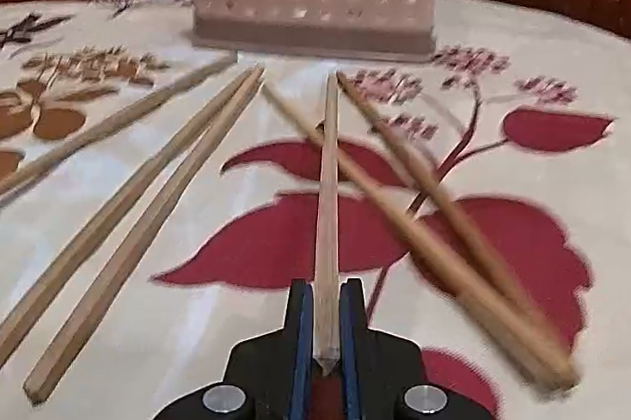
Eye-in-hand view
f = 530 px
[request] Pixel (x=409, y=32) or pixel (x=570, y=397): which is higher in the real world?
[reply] pixel (x=409, y=32)
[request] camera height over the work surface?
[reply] 0.127 m
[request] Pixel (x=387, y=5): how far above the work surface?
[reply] 0.040 m
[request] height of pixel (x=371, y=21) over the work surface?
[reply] 0.028 m
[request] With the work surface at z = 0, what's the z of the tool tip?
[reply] 0.029 m
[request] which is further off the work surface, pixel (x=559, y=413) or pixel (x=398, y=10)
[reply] pixel (x=398, y=10)
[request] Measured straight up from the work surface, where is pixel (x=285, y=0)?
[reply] 0.040 m
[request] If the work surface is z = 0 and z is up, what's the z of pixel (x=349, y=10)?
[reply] 0.034 m
